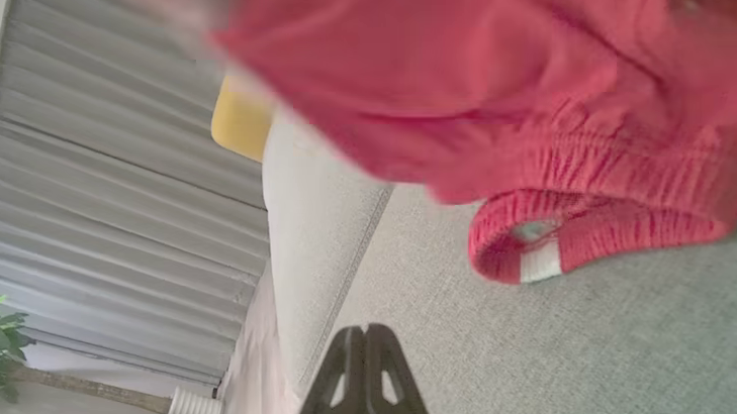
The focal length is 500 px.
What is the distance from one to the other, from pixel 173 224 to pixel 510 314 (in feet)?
12.54

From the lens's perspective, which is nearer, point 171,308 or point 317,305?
point 317,305

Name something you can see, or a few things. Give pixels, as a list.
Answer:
- garment [520, 48]

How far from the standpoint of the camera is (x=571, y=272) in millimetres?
182

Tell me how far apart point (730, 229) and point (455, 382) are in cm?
12.2

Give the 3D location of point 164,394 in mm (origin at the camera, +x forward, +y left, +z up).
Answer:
(3512, 1534, -1391)

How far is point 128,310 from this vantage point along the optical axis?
3.74 metres

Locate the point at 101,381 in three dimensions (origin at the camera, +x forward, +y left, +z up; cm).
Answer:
(337.2, 192.7, -124.0)

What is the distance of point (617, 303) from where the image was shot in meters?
0.16

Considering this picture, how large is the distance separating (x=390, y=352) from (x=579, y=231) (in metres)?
0.11

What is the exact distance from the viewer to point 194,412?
3.24 m

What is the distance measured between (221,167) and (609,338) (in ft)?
12.34

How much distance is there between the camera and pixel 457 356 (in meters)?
0.22

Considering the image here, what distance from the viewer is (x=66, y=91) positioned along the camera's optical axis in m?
3.39

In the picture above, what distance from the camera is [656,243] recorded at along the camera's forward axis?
0.15 metres

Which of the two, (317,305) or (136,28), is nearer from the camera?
(317,305)

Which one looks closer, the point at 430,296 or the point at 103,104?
the point at 430,296

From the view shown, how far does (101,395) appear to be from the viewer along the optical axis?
324.7cm
